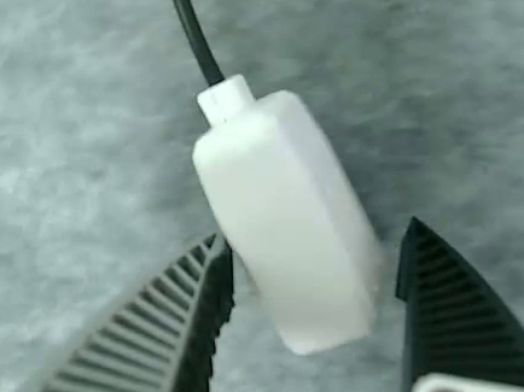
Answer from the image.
Query: open gripper how much for the skewed plug? Answer in a sentence.
Result: It's about 2.8 centimeters across.
Query: How far does the skewed plug extend at its longest? Tell me briefly.
Result: Looks like 6.0 centimeters.
